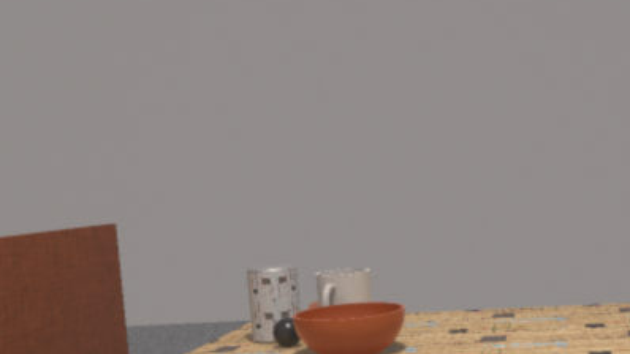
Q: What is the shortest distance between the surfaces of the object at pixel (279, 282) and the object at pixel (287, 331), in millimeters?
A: 18 millimetres
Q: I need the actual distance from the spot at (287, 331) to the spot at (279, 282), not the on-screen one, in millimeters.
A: 87 millimetres
